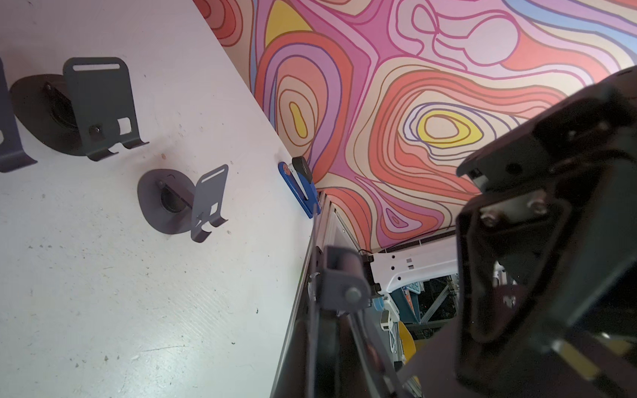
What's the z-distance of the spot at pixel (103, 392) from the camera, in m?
0.21
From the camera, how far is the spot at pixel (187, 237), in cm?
33
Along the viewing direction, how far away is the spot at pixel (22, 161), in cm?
19
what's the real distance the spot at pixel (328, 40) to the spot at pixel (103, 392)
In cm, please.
63
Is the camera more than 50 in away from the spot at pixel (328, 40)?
no
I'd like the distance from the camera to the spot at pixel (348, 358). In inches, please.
3
